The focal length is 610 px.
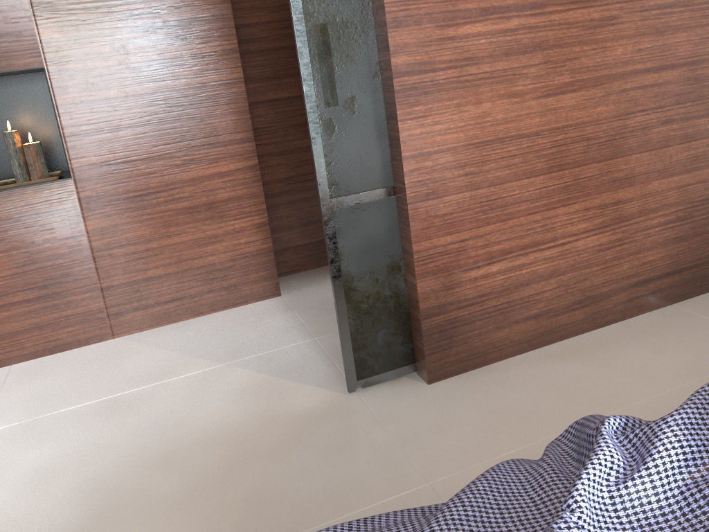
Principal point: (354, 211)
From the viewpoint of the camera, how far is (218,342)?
2.77m

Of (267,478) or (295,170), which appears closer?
(267,478)

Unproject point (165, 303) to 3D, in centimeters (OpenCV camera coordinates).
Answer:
(-94, 45, 303)

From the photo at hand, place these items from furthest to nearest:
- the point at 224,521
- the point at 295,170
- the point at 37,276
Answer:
the point at 295,170, the point at 37,276, the point at 224,521

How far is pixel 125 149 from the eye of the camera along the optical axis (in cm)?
283

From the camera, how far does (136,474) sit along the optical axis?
1.90 meters

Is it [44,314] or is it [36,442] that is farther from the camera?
[44,314]

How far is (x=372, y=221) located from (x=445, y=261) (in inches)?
11.3

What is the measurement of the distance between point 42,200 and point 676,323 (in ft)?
8.94

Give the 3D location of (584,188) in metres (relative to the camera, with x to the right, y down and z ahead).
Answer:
(0.85, -0.09, 2.27)

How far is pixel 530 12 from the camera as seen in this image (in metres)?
2.05

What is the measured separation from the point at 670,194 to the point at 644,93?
0.43 meters

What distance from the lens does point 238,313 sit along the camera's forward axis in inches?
121

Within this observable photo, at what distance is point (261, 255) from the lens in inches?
124

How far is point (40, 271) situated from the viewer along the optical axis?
280cm

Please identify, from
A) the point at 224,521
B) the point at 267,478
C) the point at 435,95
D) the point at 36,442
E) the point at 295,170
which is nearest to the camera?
the point at 224,521

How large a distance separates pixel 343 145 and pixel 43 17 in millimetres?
1564

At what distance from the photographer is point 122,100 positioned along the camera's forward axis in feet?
9.16

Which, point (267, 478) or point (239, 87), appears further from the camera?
point (239, 87)

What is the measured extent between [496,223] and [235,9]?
187cm

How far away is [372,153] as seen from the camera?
6.72ft

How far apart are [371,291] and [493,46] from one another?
928mm

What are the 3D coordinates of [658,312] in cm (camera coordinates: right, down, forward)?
(123, 41, 249)
